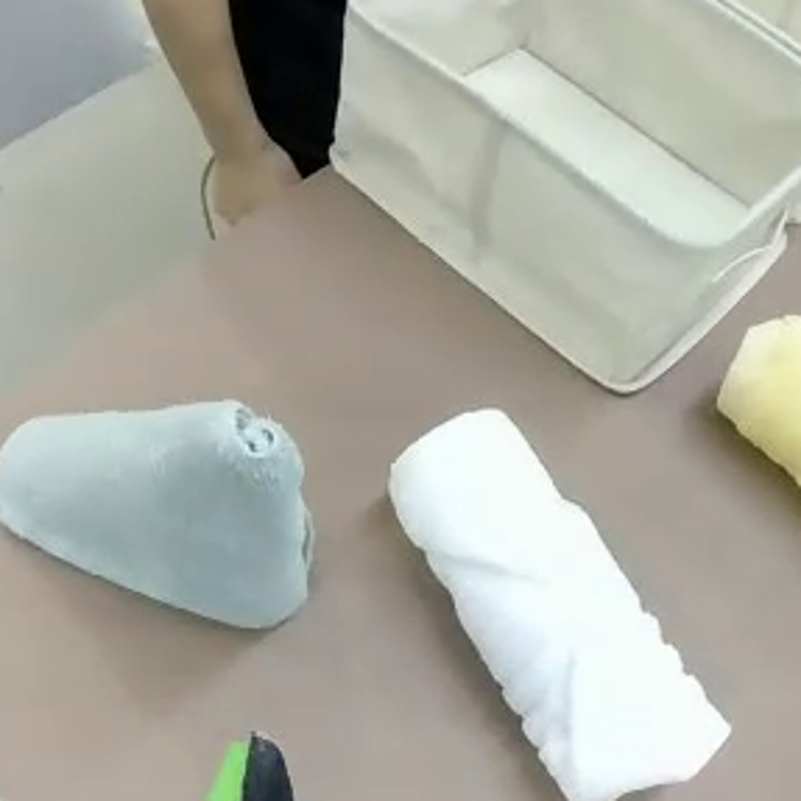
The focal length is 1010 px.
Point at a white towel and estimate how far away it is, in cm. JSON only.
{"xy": [604, 693], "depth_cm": 46.5}
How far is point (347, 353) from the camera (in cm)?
61.9
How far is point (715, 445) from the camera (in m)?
0.629
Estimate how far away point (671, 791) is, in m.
0.521
